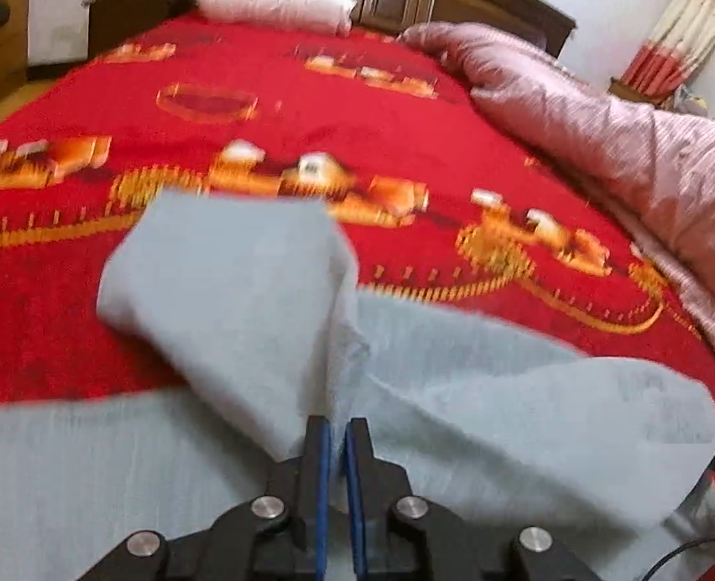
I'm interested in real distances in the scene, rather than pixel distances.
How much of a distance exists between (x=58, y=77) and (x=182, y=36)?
5.137 ft

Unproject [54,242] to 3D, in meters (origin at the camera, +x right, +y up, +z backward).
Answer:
(-0.211, 0.039, -0.220)

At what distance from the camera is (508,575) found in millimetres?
59

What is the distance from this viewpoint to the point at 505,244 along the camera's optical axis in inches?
14.65

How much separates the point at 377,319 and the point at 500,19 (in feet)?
7.181

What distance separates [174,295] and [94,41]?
6.179ft

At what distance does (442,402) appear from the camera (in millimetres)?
195

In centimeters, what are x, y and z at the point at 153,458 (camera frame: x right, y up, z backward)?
(-8.7, -7.1, -14.4)

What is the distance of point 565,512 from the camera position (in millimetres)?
161

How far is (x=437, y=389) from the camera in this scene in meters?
0.203

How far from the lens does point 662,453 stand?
0.683 ft

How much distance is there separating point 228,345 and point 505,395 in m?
0.154

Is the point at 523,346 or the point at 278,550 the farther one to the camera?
the point at 523,346

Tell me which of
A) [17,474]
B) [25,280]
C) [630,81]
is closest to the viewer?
[17,474]

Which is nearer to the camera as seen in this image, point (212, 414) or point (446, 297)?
point (212, 414)

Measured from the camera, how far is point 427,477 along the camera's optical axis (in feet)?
0.509

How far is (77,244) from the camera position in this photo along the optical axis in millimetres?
225

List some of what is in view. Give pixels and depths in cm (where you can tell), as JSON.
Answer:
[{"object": "red bedspread", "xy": [23, 305], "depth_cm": 17.7}, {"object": "pink quilt", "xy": [706, 207]}]
